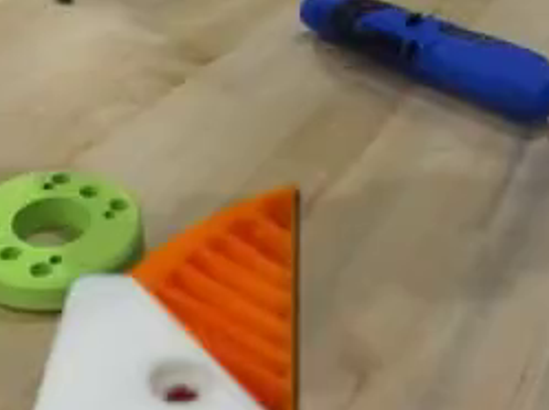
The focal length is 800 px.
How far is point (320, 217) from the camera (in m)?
0.45
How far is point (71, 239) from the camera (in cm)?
41.7
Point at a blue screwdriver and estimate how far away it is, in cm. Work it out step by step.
Location: (435, 45)
Opposite edges: (434, 90), (459, 26)
Size in pixels = √((459 - 434)² + (90 - 26)²) = 69 px
True size ≈ 4.6 cm
Distance from the camera = focal length × true size / size in pixels = 800 × 4.6 / 69 = 53.3 cm
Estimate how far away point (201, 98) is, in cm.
54.0
